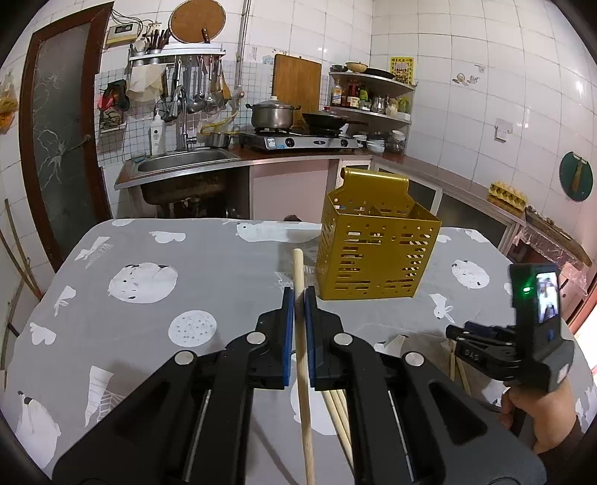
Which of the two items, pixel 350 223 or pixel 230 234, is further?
pixel 230 234

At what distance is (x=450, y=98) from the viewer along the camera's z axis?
1.290 m

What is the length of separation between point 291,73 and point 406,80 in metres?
1.039

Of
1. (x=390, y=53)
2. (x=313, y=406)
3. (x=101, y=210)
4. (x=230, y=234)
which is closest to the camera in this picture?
(x=313, y=406)

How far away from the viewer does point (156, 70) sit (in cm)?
81.1

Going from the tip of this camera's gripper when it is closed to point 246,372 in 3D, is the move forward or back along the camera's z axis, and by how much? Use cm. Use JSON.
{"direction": "back", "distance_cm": 7.2}

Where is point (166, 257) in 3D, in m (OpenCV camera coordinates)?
(-0.223, 0.035, 0.345)

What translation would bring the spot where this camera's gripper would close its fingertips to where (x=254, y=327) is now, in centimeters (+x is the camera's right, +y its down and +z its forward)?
(-5.3, 7.2, 12.8)

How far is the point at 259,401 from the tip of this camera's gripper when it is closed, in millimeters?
137

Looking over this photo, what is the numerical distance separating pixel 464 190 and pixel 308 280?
3.875ft

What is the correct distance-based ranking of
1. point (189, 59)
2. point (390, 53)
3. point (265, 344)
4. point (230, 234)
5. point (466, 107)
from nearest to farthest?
point (265, 344) → point (230, 234) → point (189, 59) → point (466, 107) → point (390, 53)

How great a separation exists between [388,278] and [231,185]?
1.057 meters

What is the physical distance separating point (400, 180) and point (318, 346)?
30.4 cm

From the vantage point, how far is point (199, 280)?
0.313 m

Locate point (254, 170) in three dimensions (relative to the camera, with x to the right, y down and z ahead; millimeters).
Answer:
(-212, -321, 1062)

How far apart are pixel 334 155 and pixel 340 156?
0.197 ft

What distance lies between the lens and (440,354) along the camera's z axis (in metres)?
0.227

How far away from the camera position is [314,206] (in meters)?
1.474

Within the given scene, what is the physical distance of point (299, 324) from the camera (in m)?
0.113

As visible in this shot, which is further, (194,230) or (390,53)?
(390,53)

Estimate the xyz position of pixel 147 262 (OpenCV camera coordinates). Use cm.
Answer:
(-25.1, 4.2, 32.4)

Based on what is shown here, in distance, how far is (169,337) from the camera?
0.732 feet

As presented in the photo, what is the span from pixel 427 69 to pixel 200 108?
1.814 metres

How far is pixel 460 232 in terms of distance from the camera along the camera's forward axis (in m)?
0.533

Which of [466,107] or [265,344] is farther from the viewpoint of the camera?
[466,107]

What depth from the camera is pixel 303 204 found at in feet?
4.573

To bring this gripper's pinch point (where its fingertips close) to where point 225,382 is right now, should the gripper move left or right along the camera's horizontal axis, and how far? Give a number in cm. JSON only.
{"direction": "left", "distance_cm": 2.0}
